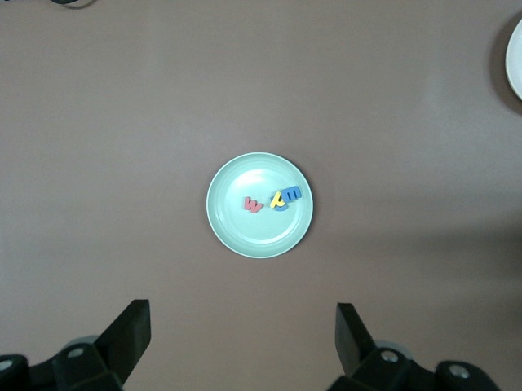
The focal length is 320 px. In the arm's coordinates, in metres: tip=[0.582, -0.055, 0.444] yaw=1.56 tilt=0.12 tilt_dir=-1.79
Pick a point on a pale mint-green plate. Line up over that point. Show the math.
Pale mint-green plate: pixel (267, 232)
Going straight down, the gripper lands at: (285, 216)
Error right in the image: about -0.036 m
Error up in the image: about -0.031 m
Image right, in the arm's axes = (cos(yaw), sin(yaw)) = (cos(1.56), sin(1.56)) = (0.011, 1.000)
Image up, in the arm's axes = (-sin(yaw), cos(yaw)) = (-1.000, 0.011)
Move = error right * image right + error up * image up = -0.036 * (0.011, 1.000) + (-0.031) * (-1.000, 0.011) = (0.031, -0.036) m
New position = tip + move = (0.582, -0.055) + (0.031, -0.036) = (0.613, -0.091) m
Distance to move = sqrt(0.031^2 + (-0.036)^2) = 0.048 m
Lined up already (within 0.02 m)? 0.048 >= 0.02, so no
